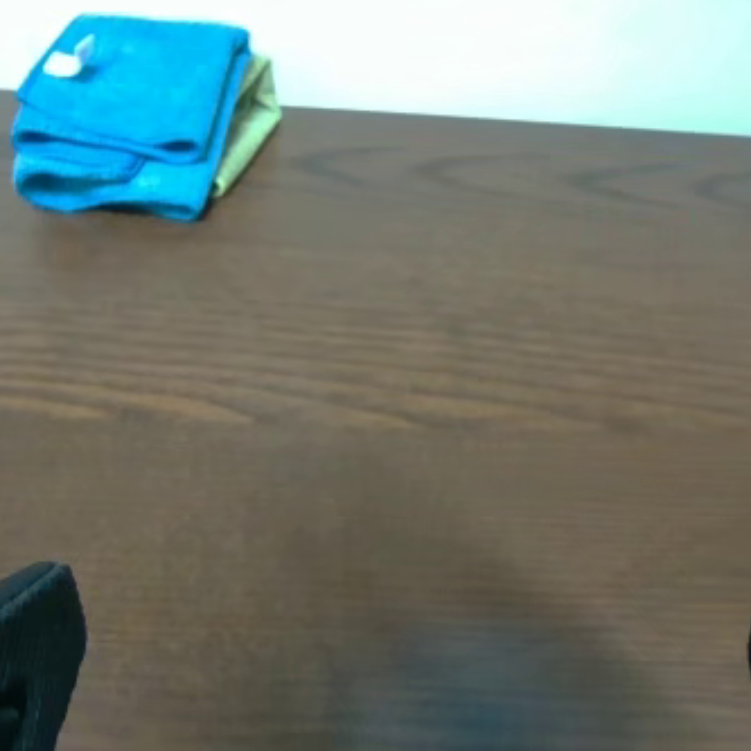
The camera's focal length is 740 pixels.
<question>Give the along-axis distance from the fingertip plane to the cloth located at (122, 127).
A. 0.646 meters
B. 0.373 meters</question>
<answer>B. 0.373 meters</answer>
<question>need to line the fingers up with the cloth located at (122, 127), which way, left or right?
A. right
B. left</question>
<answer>B. left</answer>
